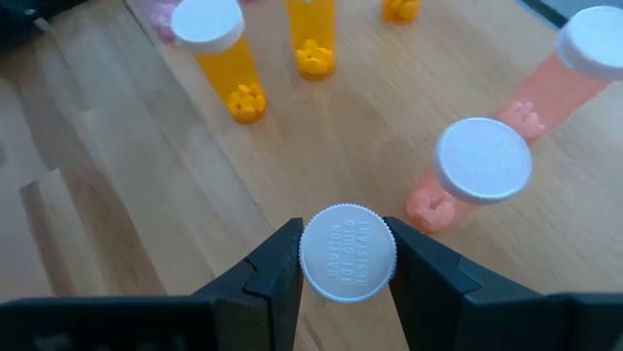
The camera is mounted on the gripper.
width of the white round cap @ <483, 160> - 2.9 cm
the white round cap @ <483, 160> ↔ the pink bottle @ <580, 68> distance - 5.3 cm
the white round cap @ <483, 160> depth - 9.3 cm
